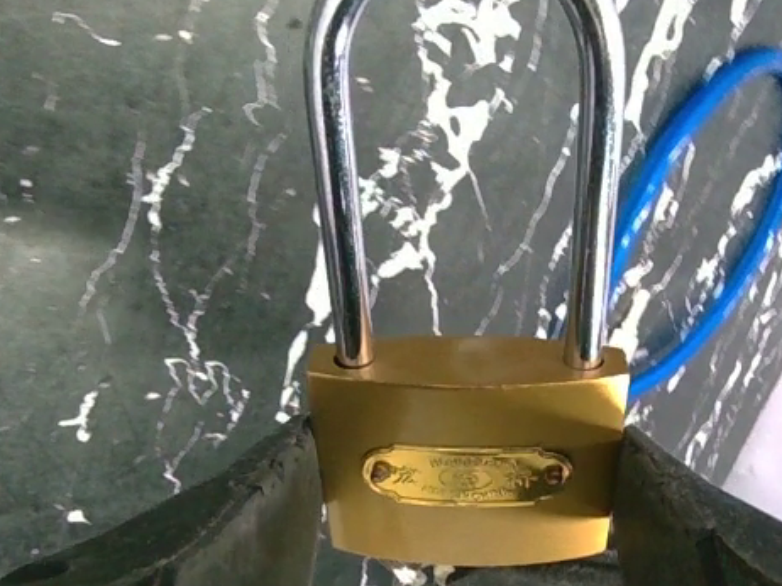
**Question:** I need to know whether the padlock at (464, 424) is less than 50 mm from the hand's fingertips. Return a boolean.
**Answer:** True

